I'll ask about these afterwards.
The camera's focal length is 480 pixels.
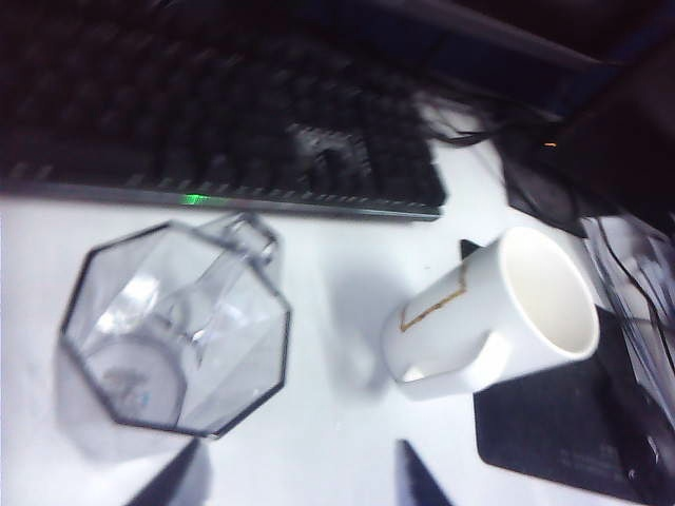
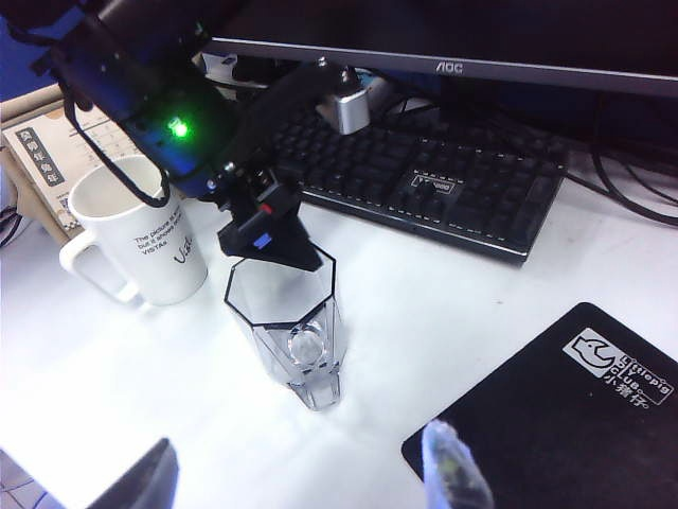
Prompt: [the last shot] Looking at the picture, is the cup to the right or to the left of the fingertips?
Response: left

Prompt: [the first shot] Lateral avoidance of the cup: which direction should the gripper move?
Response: left

